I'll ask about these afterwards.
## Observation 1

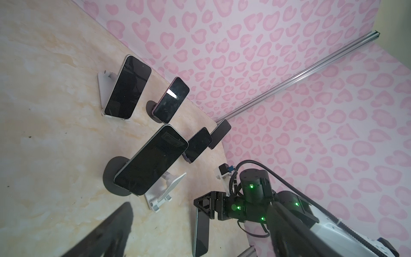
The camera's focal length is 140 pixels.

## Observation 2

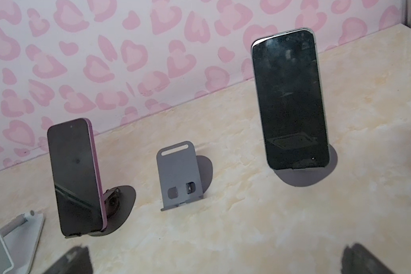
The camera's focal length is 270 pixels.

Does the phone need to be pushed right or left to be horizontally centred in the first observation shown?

right

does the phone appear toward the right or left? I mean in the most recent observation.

right

